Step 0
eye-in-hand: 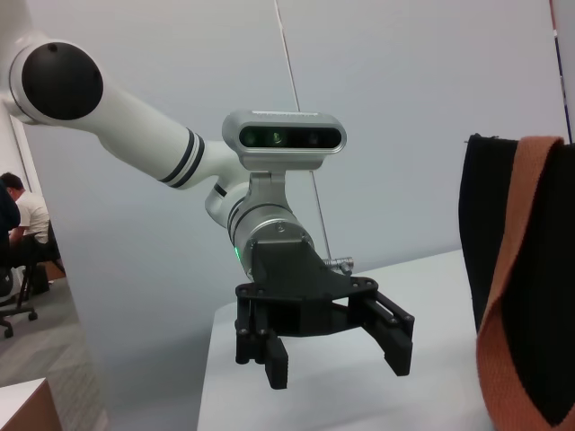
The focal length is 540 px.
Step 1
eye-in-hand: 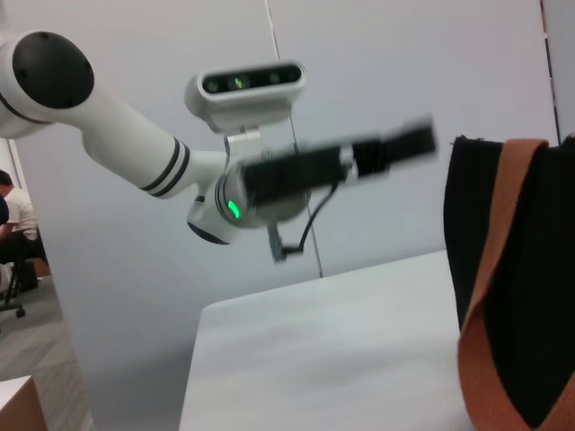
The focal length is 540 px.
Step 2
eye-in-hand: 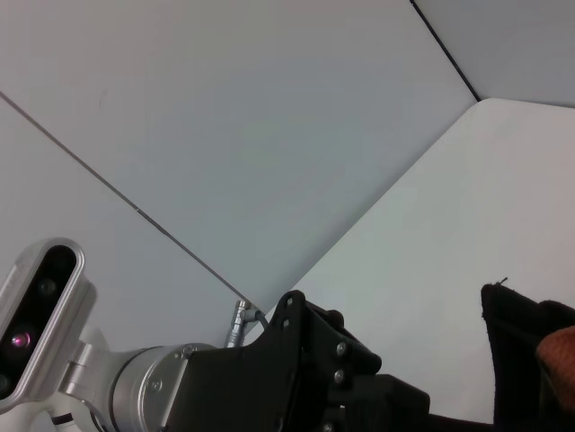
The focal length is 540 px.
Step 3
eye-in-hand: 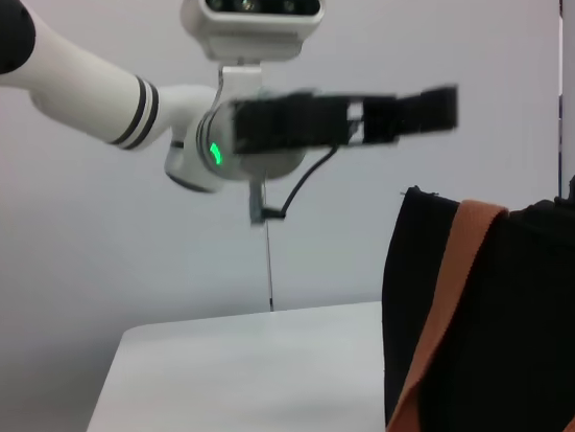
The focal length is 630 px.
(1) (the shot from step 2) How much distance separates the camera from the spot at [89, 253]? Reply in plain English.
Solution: It's roughly 609 mm from the lens.
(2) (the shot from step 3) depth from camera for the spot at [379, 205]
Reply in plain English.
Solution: Approximately 830 mm.
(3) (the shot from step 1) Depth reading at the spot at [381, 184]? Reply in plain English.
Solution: The depth is 823 mm.
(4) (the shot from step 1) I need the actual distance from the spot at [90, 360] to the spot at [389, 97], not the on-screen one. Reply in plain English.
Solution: Just about 593 mm.
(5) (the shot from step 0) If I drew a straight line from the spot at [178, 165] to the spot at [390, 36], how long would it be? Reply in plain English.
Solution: Best guess: 408 mm.
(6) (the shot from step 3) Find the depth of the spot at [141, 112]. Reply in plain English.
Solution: Maybe 488 mm.
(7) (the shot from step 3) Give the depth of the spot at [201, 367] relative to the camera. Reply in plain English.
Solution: 677 mm or so.
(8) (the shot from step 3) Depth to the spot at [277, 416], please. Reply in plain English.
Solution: Roughly 564 mm from the viewpoint.
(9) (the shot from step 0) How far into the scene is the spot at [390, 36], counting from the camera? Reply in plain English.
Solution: Looks like 777 mm.
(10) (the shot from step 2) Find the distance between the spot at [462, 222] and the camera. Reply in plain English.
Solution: 576 mm, roughly.
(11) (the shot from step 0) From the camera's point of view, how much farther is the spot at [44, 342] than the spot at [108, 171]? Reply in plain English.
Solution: 2201 mm behind.
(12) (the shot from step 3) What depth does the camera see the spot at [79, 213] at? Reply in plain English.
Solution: Roughly 782 mm from the viewpoint.
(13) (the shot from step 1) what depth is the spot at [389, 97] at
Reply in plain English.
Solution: Roughly 795 mm from the viewpoint.
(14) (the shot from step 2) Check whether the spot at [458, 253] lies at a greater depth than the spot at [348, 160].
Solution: Nope
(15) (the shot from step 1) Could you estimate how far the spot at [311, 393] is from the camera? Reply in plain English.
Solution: Somewhere near 519 mm.
